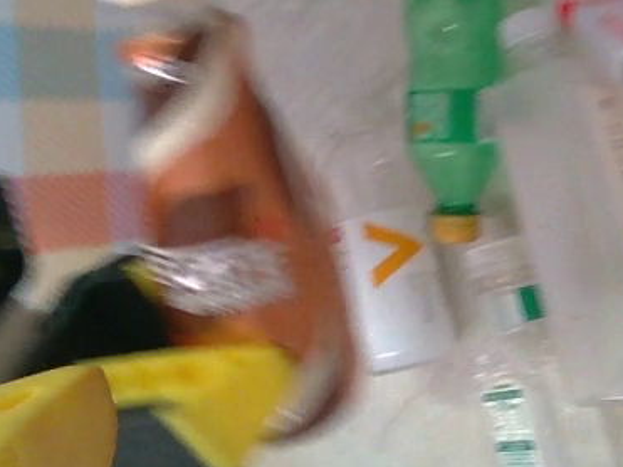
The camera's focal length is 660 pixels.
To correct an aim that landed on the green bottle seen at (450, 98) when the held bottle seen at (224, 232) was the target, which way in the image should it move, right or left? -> left
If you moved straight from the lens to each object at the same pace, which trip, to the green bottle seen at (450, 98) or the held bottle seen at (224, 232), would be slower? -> the green bottle
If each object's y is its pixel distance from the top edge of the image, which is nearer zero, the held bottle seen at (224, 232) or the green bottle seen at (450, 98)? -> the green bottle
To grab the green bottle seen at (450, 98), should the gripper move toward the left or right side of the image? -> right
